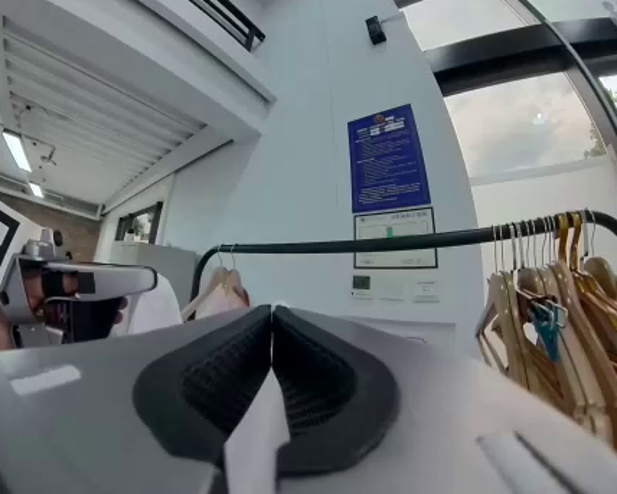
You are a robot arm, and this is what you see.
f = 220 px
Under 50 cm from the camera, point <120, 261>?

No.

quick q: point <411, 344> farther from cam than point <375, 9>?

No.

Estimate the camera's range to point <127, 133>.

150.3 cm.

